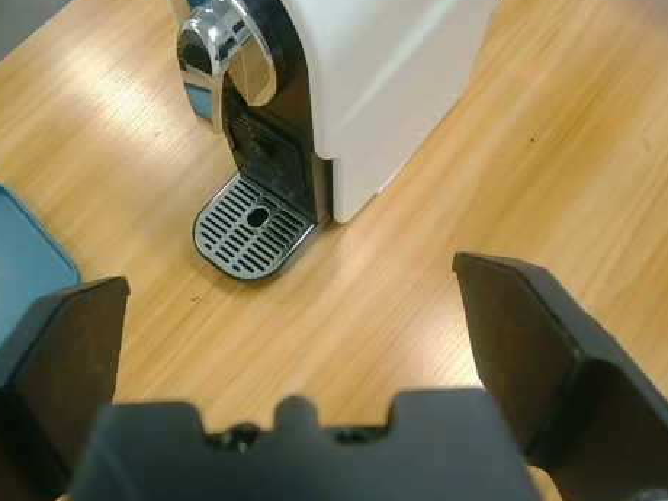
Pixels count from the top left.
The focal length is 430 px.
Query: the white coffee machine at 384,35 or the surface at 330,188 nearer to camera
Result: the white coffee machine at 384,35
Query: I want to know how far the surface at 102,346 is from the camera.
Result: approx. 98 mm
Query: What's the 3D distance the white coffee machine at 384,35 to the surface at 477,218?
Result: approx. 183 mm
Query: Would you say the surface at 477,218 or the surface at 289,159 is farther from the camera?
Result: the surface at 477,218
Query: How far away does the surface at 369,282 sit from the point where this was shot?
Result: approx. 350 mm
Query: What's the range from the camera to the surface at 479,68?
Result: approx. 440 mm
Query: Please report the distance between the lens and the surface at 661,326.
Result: approx. 333 mm
